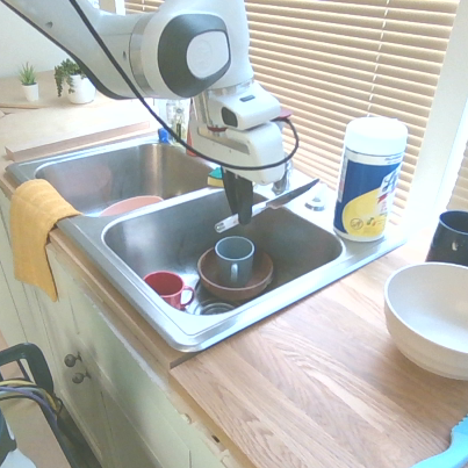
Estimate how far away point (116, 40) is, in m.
0.53
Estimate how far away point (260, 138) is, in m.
0.59
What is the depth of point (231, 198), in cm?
72.7
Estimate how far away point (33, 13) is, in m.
0.47
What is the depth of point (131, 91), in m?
0.55
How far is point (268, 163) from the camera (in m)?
0.60
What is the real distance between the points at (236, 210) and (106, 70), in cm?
28.8
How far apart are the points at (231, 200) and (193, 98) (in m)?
0.22
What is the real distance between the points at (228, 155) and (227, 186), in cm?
7.0
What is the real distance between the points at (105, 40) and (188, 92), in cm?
12.1
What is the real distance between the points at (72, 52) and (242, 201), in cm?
30.7
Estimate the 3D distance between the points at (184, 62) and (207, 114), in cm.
12.4
